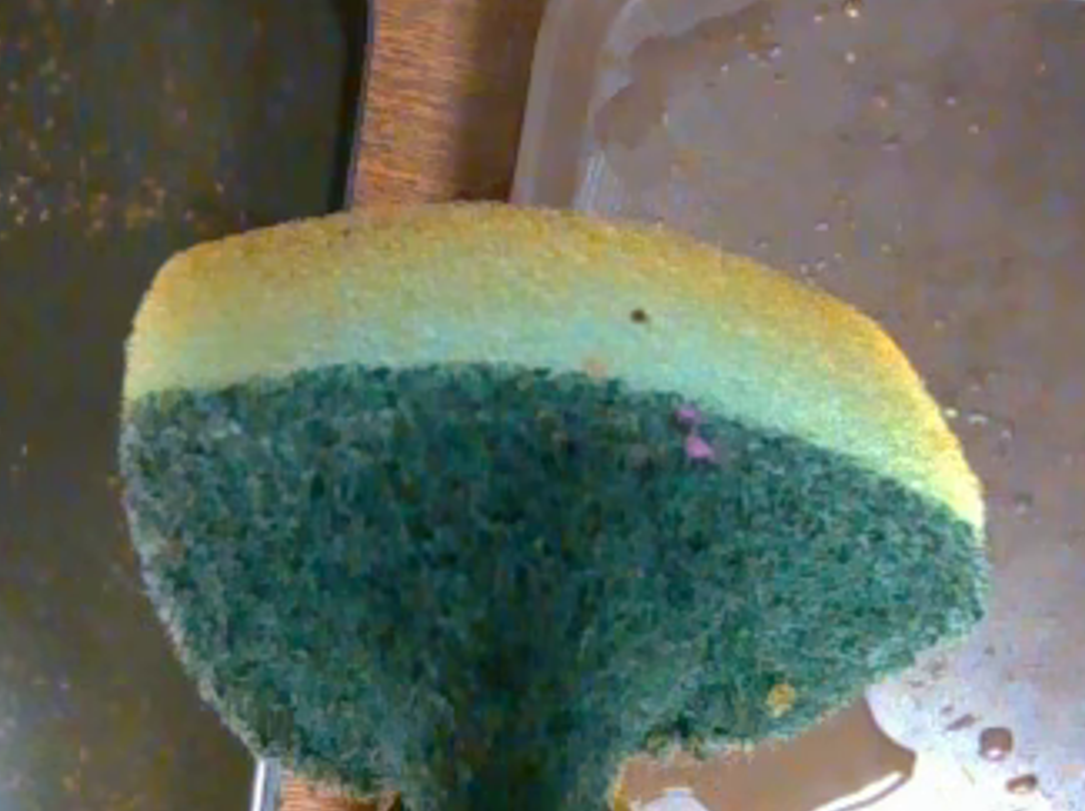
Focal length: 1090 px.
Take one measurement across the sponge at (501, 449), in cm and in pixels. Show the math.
Physical size ≈ 5.0 cm
Opposite edges: (344, 215), (706, 752)
Size in the image = √((706 - 344)² + (752 - 215)²) = 648 px
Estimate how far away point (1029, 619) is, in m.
0.25
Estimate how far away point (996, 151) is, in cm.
23.1
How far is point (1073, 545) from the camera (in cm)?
24.8
